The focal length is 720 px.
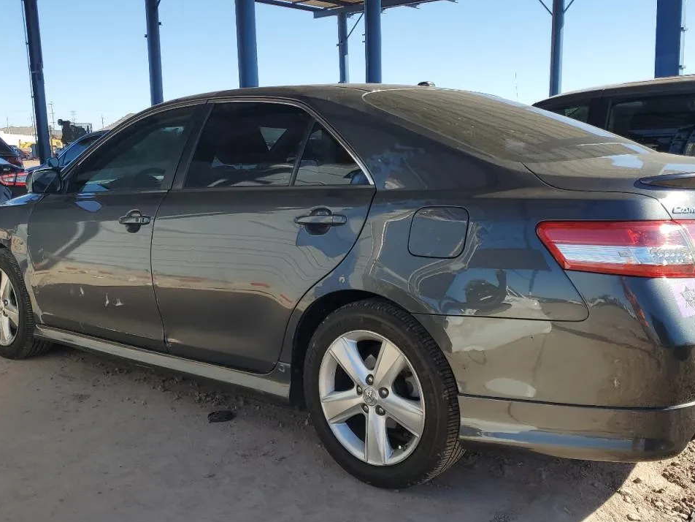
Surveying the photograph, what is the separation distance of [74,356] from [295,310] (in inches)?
91.7

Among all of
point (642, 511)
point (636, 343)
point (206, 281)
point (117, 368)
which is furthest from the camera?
point (117, 368)

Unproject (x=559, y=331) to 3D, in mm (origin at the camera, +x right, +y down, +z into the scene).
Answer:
(671, 223, 2267)

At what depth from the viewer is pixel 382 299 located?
270cm

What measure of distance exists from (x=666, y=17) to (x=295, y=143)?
1015cm

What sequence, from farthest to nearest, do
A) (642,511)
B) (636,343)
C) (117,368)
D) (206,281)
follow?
1. (117,368)
2. (206,281)
3. (642,511)
4. (636,343)

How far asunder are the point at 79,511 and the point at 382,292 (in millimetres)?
1409

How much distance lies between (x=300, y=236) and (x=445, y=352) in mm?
790

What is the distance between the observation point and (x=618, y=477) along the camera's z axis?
290 centimetres

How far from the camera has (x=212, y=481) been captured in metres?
2.93

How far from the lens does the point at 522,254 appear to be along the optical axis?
2.33 m

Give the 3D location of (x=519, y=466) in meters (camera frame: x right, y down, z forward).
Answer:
(0.73, 0.87, 3.03)

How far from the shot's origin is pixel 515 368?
2369mm

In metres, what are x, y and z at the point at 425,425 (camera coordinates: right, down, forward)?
(0.28, 0.59, 2.59)

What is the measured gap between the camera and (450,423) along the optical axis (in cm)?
254

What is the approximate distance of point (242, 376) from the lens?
3.19 metres

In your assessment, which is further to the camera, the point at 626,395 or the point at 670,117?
the point at 670,117

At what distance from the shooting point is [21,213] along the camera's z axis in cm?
437

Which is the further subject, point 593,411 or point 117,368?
point 117,368

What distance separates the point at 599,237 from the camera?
223 cm

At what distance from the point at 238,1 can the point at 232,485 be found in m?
11.4

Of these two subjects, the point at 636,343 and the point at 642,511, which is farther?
the point at 642,511

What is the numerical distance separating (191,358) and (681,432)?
213 cm
